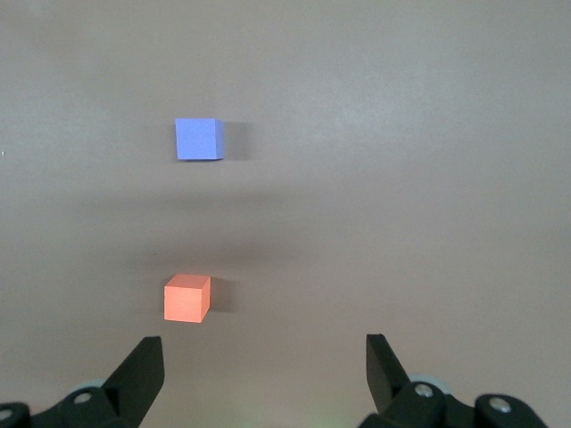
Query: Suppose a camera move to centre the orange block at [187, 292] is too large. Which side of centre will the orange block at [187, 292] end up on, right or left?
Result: right
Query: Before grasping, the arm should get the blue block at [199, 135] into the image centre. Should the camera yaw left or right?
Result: left
